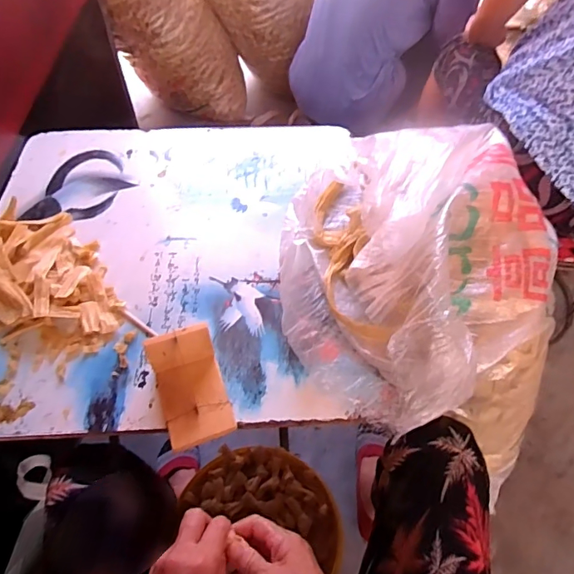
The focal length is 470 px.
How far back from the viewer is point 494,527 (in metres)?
0.898

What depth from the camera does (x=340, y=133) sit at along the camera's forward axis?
86.7 centimetres

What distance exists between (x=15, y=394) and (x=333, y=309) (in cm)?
39.5

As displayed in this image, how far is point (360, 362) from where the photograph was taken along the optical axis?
1.916 feet

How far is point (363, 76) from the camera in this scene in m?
1.237

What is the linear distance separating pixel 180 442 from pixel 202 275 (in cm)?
24.0

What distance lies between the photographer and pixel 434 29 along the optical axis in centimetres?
120.8

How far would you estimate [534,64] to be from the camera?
81.0 centimetres

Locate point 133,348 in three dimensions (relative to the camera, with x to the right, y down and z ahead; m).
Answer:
(-0.192, 0.078, 0.590)

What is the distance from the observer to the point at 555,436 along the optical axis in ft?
3.227

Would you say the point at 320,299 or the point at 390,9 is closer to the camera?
the point at 320,299

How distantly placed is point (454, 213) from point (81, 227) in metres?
0.540

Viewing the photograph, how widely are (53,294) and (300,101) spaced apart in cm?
104.2

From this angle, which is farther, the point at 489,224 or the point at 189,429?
the point at 489,224

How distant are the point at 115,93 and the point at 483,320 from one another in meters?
1.254

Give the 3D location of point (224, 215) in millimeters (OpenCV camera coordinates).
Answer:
(-99, -113, 741)

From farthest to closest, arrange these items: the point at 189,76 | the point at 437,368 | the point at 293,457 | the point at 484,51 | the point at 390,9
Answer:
the point at 189,76 → the point at 390,9 → the point at 484,51 → the point at 293,457 → the point at 437,368

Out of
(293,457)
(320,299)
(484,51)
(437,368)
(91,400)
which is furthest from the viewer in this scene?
(484,51)

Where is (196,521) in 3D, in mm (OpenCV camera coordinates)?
(-86, 222, 446)

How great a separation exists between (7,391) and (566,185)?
898 mm

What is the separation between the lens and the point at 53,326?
60.4 centimetres

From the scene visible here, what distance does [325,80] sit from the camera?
1.286 metres

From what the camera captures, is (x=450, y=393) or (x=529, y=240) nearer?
(x=450, y=393)
